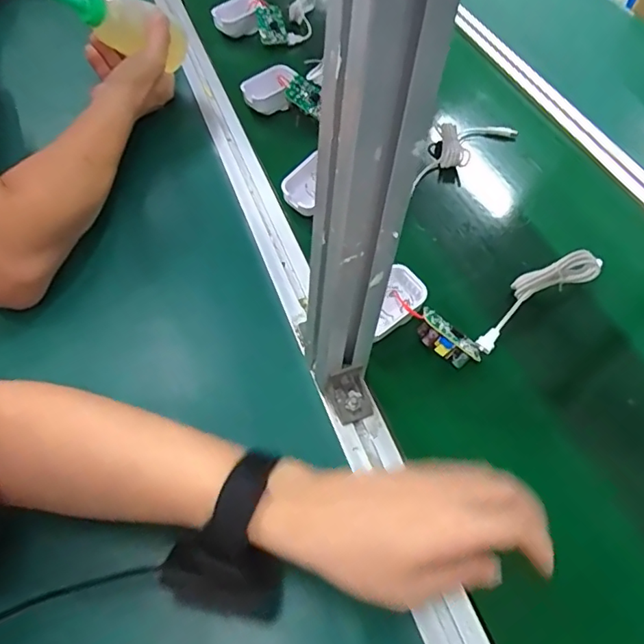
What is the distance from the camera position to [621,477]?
0.445 m

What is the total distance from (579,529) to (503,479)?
0.586 feet

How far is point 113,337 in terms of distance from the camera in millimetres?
510

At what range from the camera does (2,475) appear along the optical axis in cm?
32.4

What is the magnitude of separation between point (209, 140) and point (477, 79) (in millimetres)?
359

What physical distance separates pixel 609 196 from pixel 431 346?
55.9 centimetres

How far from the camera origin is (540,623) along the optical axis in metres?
0.437

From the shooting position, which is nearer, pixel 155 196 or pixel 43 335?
pixel 43 335

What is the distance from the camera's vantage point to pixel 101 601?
336 millimetres

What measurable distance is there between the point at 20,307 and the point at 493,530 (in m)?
0.424

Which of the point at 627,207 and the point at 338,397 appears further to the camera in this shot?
the point at 627,207

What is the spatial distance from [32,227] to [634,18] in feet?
3.389

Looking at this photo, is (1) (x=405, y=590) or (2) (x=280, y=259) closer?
(1) (x=405, y=590)

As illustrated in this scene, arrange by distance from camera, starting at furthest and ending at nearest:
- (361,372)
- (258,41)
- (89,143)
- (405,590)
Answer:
1. (258,41)
2. (89,143)
3. (361,372)
4. (405,590)

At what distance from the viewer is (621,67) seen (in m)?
0.967

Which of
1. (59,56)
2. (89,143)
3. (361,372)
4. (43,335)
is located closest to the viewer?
(361,372)

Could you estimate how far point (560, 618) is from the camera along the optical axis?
0.433 m

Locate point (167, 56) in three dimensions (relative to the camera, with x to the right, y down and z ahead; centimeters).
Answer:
(-17.8, -30.5, 60.4)

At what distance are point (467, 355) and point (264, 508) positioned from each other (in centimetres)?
23.3

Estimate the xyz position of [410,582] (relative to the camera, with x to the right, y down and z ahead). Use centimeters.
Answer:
(5.0, 14.7, 29.6)

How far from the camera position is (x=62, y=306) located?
1.574ft

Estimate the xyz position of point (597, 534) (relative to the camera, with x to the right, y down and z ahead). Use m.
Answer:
(0.230, 0.178, 0.439)

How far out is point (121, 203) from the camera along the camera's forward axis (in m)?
0.542
